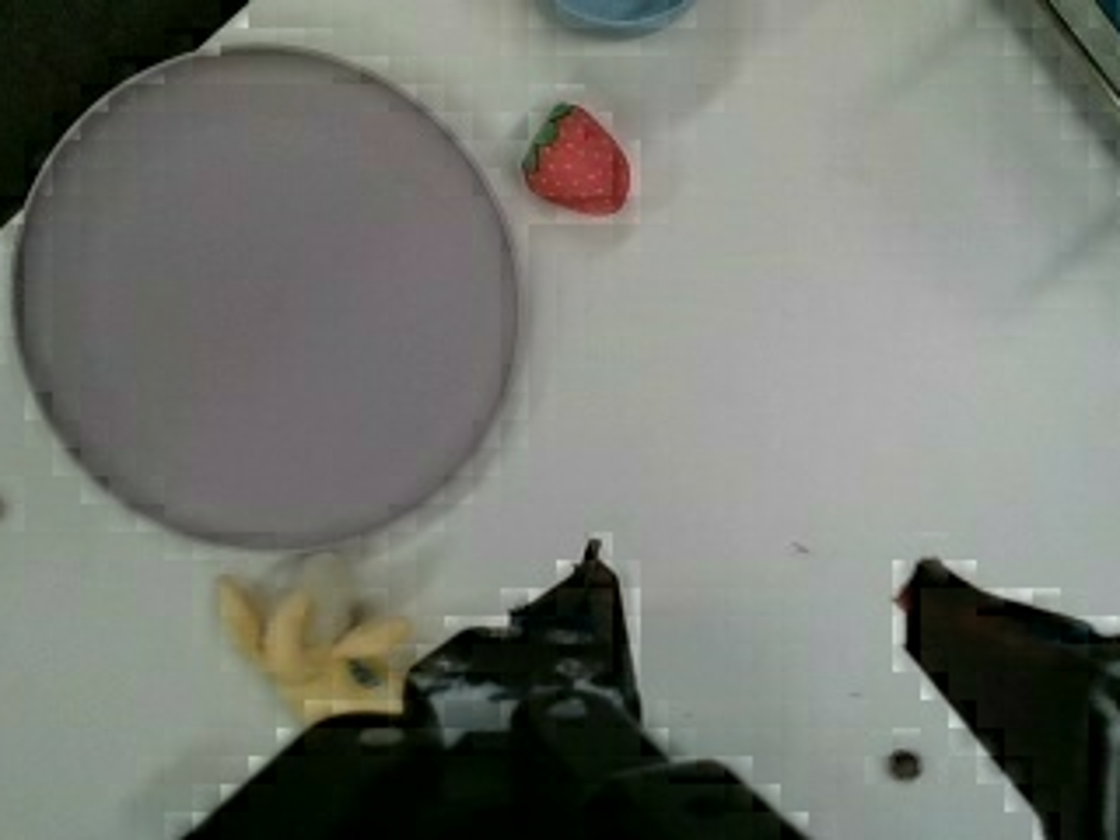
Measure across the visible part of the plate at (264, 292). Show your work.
Physical size ≈ 23.8 cm
Edges: (15, 297), (516, 297)
Size in pixels = 516 - 15 = 501 px
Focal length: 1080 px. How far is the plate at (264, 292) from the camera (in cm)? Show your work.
Depth = focal length * physical size / size in pixels = 1080 * 23.8 / 501 = 51.3 cm
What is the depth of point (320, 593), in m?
0.55
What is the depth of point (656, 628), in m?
0.56
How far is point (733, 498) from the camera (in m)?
0.56
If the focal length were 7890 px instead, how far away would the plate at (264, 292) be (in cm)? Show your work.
Depth = focal length * physical size / size in pixels = 7890 * 23.8 / 501 = 374.8 cm
